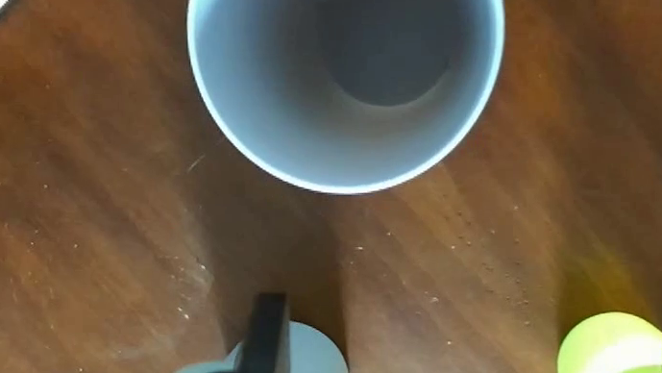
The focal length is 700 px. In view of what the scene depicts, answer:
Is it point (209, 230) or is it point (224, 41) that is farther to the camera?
point (209, 230)

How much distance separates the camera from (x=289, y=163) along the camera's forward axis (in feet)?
0.719

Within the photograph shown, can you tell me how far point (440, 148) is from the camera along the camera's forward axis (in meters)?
0.210

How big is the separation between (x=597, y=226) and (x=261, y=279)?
0.610 ft

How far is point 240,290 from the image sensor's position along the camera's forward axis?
0.405 metres

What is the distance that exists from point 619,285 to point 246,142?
0.248 m

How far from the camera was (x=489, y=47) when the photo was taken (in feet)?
0.693

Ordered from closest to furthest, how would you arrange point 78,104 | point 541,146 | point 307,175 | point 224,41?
1. point 307,175
2. point 224,41
3. point 541,146
4. point 78,104

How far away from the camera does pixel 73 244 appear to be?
1.365 feet

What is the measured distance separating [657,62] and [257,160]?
23.4cm

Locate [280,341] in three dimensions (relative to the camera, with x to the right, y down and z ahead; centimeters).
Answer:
(-1.0, 2.9, 13.2)

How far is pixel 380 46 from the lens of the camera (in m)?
0.361

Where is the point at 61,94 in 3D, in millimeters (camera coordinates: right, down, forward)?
(-148, -50, 397)

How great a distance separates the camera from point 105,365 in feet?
1.412

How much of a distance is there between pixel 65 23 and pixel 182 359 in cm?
20.1

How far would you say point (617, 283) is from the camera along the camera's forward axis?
0.371 m

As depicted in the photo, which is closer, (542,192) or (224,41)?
(224,41)

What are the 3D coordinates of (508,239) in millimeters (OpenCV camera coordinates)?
(96, 29, 375)

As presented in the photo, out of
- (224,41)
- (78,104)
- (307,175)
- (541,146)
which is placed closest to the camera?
(307,175)

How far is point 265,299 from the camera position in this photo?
0.148m

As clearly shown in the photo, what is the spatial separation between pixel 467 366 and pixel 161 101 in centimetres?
22.5

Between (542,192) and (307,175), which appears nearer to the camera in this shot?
(307,175)

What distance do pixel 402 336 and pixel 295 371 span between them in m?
0.077
